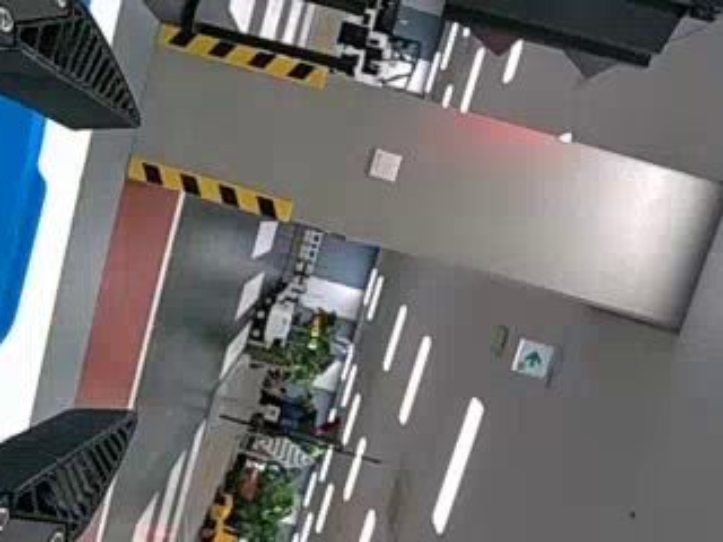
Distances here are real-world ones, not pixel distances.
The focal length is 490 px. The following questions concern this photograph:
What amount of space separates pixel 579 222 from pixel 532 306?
5.982 ft

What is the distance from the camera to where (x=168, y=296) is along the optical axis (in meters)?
3.544

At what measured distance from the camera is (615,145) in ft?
11.281

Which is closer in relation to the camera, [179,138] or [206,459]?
[179,138]

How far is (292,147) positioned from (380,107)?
44.2 cm

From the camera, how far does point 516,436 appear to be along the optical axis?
365.9 centimetres

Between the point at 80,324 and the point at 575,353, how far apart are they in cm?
286.0

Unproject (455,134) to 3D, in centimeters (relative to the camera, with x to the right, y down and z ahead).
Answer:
(42.0, -62.3, 226.5)

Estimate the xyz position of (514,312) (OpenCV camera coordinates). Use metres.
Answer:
(1.299, 0.360, 4.333)

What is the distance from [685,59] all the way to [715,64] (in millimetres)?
289

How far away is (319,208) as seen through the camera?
226.3 cm

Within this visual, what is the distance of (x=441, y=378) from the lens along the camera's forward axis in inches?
229.26

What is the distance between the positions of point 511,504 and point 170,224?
3.013 metres

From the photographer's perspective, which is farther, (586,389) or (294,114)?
(586,389)

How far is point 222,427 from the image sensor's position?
790.0 cm

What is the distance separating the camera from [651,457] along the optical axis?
2.344 metres

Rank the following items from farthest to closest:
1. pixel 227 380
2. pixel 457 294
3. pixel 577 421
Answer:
pixel 227 380 → pixel 457 294 → pixel 577 421

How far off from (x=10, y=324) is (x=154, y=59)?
7.335 ft

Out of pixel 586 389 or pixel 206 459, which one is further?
pixel 206 459

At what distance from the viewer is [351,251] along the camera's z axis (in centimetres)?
1389.3

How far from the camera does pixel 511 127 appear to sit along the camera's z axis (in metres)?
2.276

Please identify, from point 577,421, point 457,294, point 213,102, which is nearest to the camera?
point 213,102

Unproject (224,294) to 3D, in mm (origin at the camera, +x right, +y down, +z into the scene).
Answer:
(-1603, 277, 5602)
